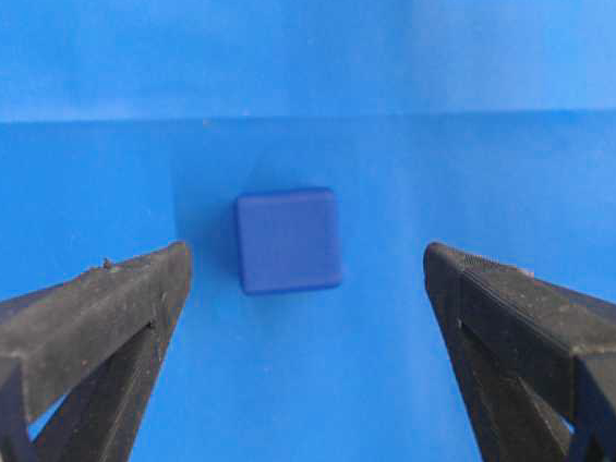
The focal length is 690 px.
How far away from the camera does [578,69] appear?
310 mm

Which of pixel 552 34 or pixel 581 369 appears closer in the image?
pixel 581 369

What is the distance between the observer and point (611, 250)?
31.7cm

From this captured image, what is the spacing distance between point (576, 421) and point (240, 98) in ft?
0.762

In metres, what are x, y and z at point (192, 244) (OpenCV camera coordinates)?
(-0.051, 0.006, 0.303)

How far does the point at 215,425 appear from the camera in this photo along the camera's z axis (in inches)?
12.08

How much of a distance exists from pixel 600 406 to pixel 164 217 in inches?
9.30

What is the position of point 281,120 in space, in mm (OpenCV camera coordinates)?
(-11, -48, 302)

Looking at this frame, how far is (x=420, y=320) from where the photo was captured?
0.312 metres

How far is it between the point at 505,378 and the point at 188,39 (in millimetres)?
216

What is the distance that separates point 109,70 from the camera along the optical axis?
29.5 centimetres

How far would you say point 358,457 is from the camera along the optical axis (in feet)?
1.026

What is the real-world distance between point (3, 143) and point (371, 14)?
0.167 meters

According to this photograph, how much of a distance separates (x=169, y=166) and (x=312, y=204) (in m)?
0.073

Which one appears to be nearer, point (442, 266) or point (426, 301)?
point (442, 266)

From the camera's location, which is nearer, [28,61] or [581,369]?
[581,369]

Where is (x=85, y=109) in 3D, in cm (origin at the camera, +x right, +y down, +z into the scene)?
(-9.5, -5.2, 29.5)

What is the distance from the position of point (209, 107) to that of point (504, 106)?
0.130 meters

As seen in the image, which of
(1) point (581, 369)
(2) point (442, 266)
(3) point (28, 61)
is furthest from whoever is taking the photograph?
(3) point (28, 61)

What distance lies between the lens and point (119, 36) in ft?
0.966

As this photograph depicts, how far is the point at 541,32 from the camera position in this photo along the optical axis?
0.308 m

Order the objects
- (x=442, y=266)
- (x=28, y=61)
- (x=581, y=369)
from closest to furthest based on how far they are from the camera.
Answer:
(x=581, y=369) < (x=442, y=266) < (x=28, y=61)

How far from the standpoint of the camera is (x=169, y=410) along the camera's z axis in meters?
0.305
